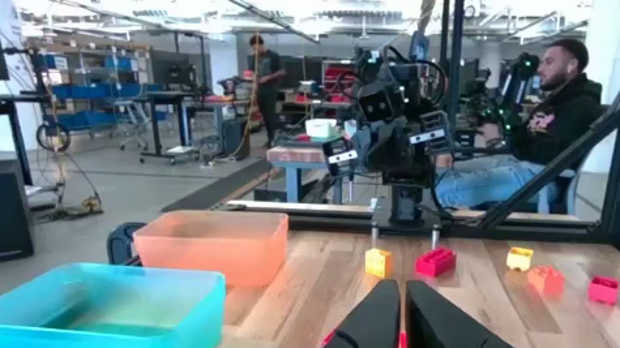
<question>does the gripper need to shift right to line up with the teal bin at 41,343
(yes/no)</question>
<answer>no</answer>
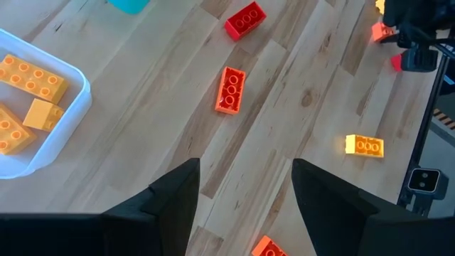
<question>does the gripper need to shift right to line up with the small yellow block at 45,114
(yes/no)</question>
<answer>no</answer>
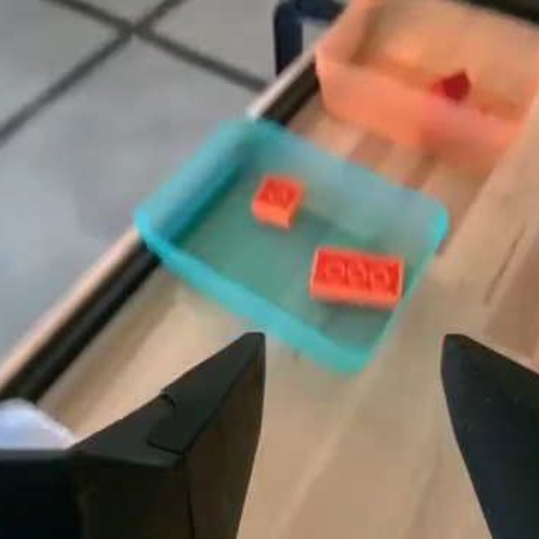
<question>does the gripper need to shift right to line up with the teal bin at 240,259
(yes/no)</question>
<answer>no</answer>
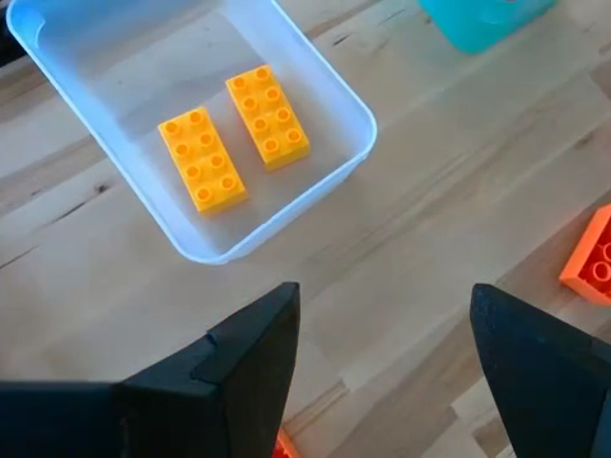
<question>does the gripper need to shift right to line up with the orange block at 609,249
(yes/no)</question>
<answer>yes</answer>
